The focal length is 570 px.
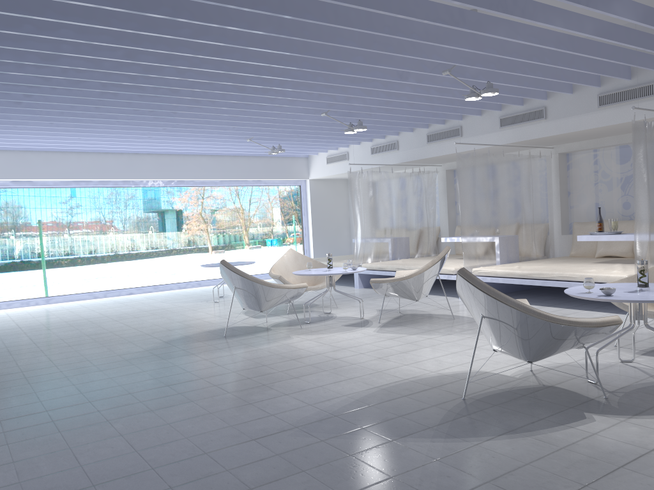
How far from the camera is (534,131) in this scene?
24.0 feet

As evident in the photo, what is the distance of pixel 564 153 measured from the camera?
27.0ft

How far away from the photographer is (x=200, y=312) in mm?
7259

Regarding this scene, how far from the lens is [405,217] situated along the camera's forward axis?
9545mm

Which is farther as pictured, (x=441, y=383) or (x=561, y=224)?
(x=561, y=224)

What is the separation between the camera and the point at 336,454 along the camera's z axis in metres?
2.58

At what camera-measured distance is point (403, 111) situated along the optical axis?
7.64 meters

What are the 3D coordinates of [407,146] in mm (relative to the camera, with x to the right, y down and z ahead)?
(1314, -1618, 9285)

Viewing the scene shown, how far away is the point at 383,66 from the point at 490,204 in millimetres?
3010

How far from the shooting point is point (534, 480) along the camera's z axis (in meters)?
2.22

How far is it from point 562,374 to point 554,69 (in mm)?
3735

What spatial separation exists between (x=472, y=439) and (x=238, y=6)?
288cm

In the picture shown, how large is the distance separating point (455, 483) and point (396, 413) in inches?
33.7

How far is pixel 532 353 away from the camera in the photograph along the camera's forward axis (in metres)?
3.12

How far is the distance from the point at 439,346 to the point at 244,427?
2142mm

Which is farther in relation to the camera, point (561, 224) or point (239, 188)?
point (239, 188)

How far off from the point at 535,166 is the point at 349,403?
5.82 m

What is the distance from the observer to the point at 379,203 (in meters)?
9.24

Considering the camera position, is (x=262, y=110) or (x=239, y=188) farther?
(x=239, y=188)

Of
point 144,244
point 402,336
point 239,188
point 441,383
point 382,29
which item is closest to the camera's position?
point 441,383

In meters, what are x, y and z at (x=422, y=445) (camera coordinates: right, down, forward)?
(0.44, 0.93, 2.62)

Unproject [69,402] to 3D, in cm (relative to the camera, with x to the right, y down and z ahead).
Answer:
(-164, 101, 362)

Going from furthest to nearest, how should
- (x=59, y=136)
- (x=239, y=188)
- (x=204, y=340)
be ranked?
(x=239, y=188), (x=59, y=136), (x=204, y=340)
